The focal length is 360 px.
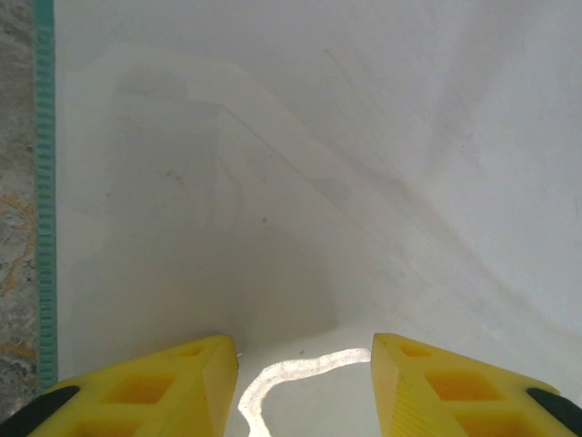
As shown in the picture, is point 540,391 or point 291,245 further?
point 291,245

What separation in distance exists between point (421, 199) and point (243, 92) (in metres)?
0.060

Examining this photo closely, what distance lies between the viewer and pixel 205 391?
0.236 feet

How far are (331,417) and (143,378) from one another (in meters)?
0.063

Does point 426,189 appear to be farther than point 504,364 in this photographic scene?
No

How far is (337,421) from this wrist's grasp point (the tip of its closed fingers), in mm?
34

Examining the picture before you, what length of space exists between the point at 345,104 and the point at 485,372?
69 mm

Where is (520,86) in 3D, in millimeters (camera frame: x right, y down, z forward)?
(72, -43, 113)

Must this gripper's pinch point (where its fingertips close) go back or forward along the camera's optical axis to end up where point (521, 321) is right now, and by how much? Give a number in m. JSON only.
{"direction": "forward", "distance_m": 0.039}

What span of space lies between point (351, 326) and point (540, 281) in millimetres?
80

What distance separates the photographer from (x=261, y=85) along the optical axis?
0.085m

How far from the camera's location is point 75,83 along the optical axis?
0.235 feet

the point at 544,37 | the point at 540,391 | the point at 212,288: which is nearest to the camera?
the point at 540,391

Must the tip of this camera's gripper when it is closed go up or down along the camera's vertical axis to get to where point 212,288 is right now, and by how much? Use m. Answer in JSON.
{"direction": "up", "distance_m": 0.018}

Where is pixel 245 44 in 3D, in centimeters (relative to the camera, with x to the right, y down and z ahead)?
(-1.2, -4.0, 8.2)

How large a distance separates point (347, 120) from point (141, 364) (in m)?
0.075

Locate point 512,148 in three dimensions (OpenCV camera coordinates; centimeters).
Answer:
(7.1, -2.3, 11.6)

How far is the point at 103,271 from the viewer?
7.9 centimetres

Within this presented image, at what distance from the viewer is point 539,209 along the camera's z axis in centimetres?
12.6

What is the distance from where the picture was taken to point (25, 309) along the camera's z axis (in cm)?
7.5

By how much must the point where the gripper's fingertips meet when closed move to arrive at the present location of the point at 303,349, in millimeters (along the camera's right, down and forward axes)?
(1, 2, 8)

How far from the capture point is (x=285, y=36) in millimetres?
85

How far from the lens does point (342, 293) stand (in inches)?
4.03

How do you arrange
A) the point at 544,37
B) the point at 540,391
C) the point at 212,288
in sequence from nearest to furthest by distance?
the point at 540,391, the point at 212,288, the point at 544,37

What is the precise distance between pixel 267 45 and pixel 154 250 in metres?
0.055

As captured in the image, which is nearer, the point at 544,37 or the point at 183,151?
the point at 183,151

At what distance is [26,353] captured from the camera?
0.077 metres
